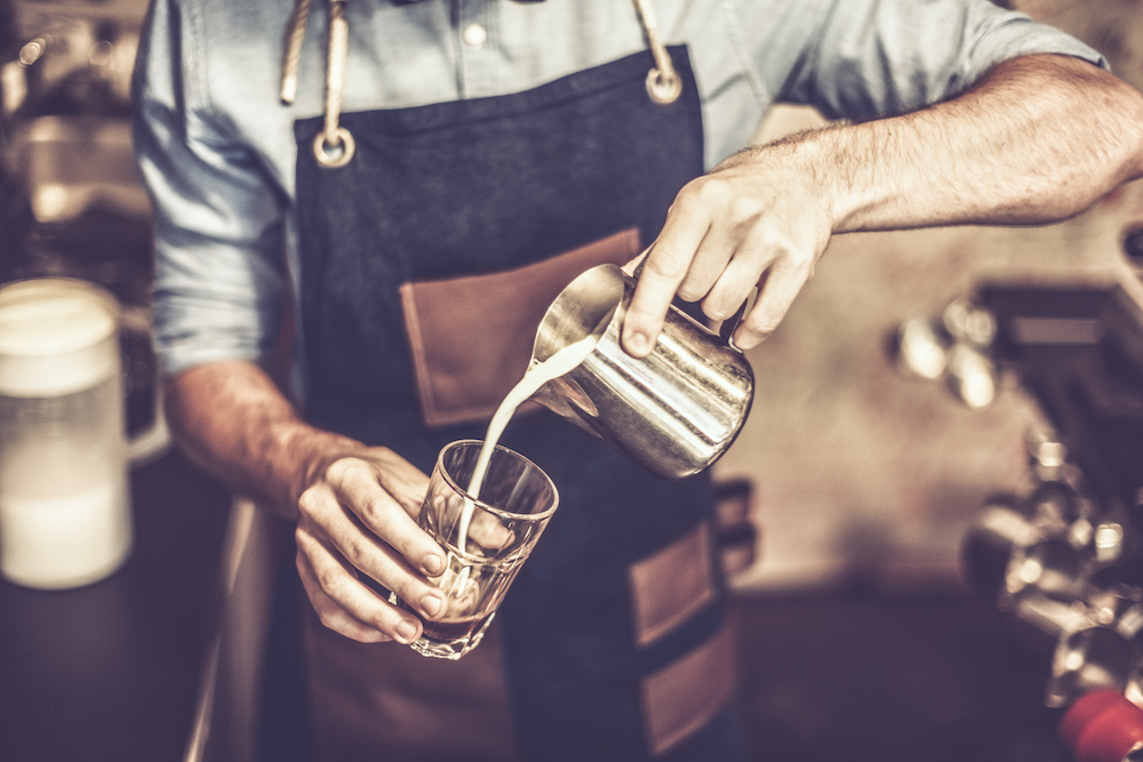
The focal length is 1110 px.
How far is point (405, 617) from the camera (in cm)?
47.6
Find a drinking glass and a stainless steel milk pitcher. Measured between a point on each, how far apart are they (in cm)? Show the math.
Drinking glass: pixel (479, 538), depth ≈ 45.9 cm
Stainless steel milk pitcher: pixel (648, 388), depth ≈ 45.9 cm
Gap across the image ≈ 9.3 cm
Depth gap = 45.9 − 45.9 = 0.0 cm
Total distance = √(gap across the image² + depth gap²) = √(9.3² + 0.0²) = 9.3 cm
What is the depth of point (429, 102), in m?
0.584
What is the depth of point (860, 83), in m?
0.598
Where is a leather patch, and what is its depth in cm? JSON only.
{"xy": [489, 329], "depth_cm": 58.2}
